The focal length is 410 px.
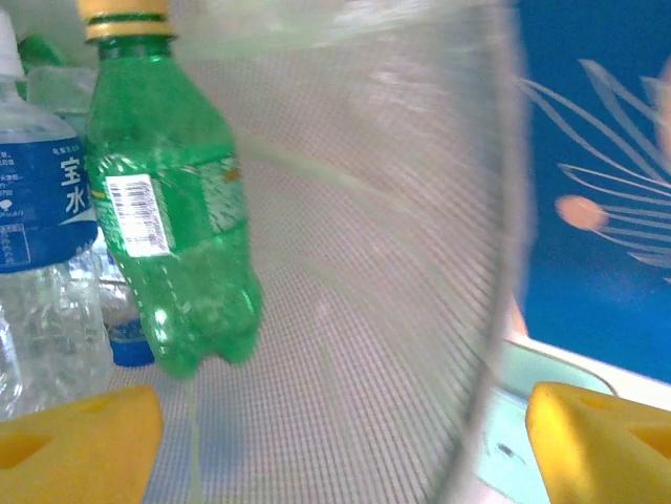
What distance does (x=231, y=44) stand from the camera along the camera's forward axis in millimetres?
166

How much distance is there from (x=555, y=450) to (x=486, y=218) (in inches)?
3.00

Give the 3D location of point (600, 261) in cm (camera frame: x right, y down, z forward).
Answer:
(23.8, 0.9, 36.9)

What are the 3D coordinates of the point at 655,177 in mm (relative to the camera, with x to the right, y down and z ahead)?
(223, -51, 285)

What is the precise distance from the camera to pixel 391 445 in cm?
14.9

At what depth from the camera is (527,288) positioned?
0.46 meters

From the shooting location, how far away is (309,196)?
7.32 inches

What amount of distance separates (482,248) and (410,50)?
0.07 metres

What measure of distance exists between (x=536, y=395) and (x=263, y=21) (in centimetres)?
14.5

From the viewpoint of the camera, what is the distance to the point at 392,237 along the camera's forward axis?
160 mm

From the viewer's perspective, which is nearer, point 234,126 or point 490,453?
point 234,126

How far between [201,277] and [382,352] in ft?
0.26

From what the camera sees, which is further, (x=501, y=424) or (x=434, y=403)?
(x=501, y=424)

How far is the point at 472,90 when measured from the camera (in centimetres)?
12.7

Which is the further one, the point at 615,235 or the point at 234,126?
the point at 615,235

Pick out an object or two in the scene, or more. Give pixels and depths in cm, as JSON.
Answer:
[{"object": "blue label", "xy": [37, 226], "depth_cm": 14.6}, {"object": "green bottle", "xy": [172, 242], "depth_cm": 15.8}]

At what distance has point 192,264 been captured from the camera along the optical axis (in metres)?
0.17

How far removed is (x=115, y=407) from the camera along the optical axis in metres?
0.08
